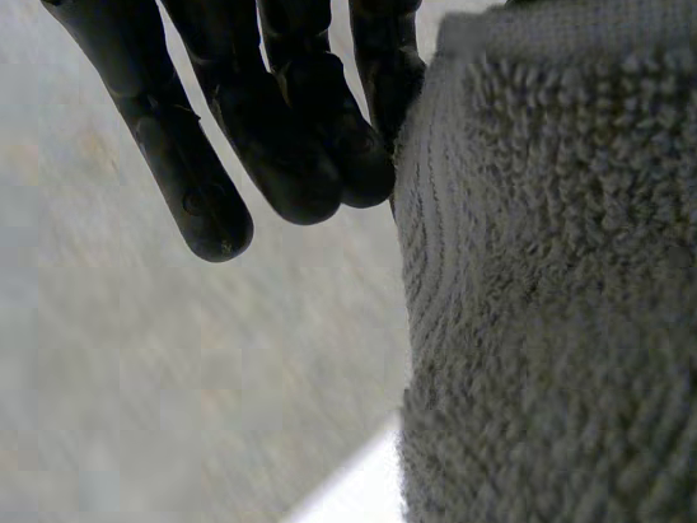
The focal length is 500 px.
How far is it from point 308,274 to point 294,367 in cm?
9.7

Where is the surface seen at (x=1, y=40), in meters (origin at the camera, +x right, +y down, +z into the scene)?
(-0.313, -0.200, 0.453)

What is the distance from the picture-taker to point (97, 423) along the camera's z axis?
1.542 ft

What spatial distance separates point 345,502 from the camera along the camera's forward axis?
1.582ft

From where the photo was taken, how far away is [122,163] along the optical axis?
0.481 meters

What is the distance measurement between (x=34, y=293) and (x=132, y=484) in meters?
0.199

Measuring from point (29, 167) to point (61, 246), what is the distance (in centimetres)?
7.6

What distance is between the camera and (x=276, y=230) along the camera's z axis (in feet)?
1.708

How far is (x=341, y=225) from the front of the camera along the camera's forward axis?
1.777 feet

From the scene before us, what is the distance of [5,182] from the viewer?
45.3 centimetres

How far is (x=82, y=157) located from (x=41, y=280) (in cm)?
11.9

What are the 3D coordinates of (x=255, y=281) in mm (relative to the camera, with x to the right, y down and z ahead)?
(-95, 21, 514)

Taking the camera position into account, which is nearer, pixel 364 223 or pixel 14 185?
pixel 14 185

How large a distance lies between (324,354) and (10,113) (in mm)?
372

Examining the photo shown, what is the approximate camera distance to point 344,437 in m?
0.537

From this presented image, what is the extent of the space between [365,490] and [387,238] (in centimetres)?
25.7

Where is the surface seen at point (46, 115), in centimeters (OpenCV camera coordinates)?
(-27.8, -13.5, 46.3)

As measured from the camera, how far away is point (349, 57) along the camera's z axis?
1.801 feet

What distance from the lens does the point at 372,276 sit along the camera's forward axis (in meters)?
0.550
